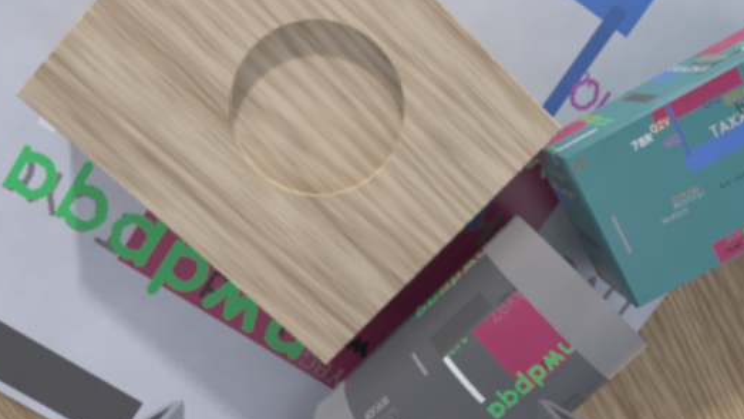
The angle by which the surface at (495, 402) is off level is 7°.
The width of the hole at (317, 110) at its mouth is 2 inches.
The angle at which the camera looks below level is 78°.
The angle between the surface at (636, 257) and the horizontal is 0°.
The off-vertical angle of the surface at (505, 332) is 59°.
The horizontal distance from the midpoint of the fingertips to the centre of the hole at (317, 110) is 3 inches.
